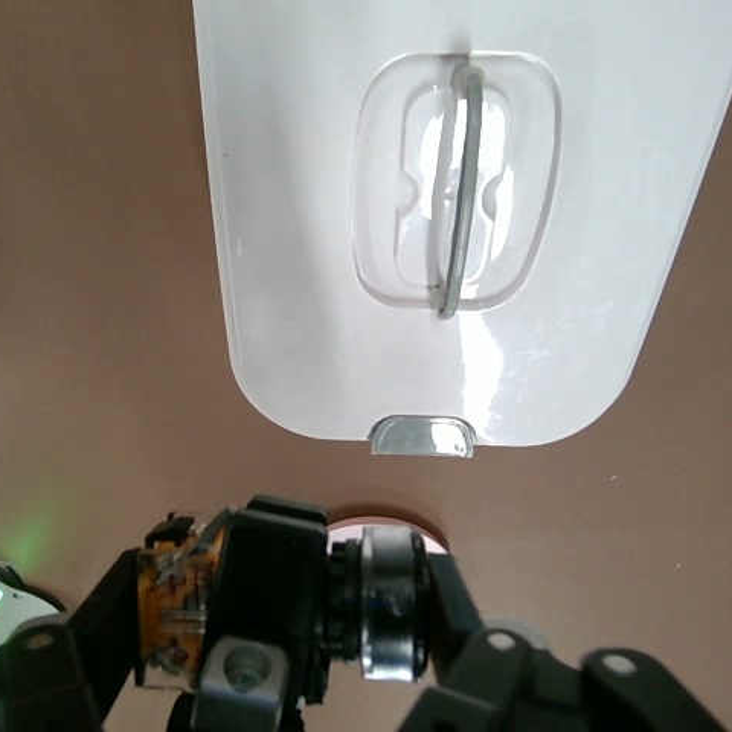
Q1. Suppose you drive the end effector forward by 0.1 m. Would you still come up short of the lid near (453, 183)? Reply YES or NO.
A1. YES

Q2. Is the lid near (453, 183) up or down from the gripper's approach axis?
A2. Go up.

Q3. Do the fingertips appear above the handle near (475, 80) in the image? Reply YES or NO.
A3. NO.

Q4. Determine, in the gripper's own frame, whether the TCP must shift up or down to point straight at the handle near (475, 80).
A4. Move up.

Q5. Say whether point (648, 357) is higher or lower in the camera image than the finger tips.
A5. Point (648, 357) is higher in the camera image.

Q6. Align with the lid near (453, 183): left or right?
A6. Right, judging by the image.

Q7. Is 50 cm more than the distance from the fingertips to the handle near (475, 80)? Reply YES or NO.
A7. YES

